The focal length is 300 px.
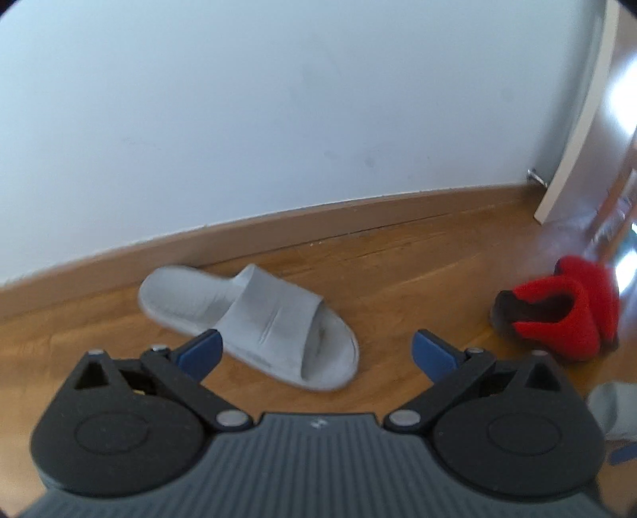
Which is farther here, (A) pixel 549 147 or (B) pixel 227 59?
(A) pixel 549 147

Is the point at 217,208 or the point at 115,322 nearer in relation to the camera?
the point at 115,322

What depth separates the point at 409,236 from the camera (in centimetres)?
47.4

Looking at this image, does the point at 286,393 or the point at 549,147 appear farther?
the point at 549,147

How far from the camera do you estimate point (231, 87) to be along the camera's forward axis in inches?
11.64

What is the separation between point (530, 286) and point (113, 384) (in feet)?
1.584

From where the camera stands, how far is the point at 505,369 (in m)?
0.081

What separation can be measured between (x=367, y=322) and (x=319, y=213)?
0.541 ft

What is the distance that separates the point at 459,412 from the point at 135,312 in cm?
34.2

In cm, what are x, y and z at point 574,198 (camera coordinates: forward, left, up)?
(62.9, -73.1, 19.9)

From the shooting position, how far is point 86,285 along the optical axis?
0.303 m

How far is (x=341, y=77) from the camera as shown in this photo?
334 millimetres

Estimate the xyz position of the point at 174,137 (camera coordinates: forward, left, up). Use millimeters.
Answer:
(307, 178, 156)

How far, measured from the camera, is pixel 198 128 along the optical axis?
0.313 meters

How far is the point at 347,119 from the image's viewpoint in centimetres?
38.0

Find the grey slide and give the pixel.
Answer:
[255, 319]

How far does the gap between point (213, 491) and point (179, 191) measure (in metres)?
0.380

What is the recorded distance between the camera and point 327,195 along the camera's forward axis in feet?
1.429
